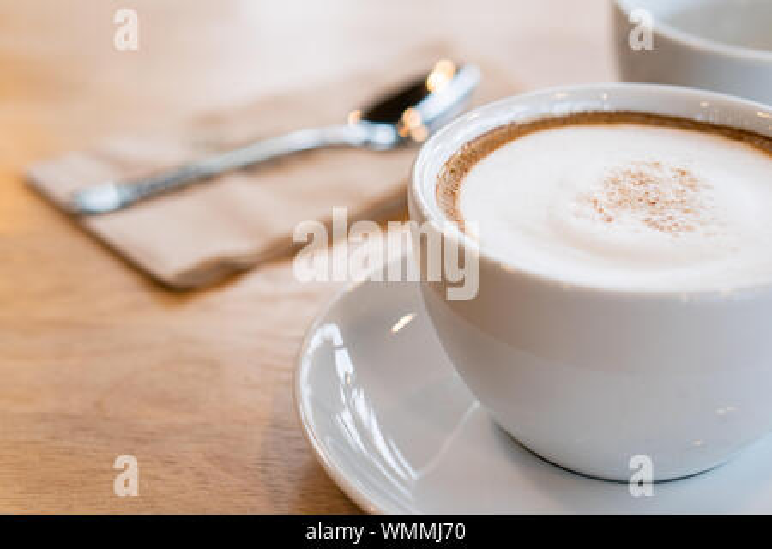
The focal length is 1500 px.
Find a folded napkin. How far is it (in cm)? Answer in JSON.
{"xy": [247, 194], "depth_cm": 47.5}
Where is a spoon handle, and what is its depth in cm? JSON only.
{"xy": [213, 168], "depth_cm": 48.5}
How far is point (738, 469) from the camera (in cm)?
35.9
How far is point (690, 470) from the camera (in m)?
0.356
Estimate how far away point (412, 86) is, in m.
0.527
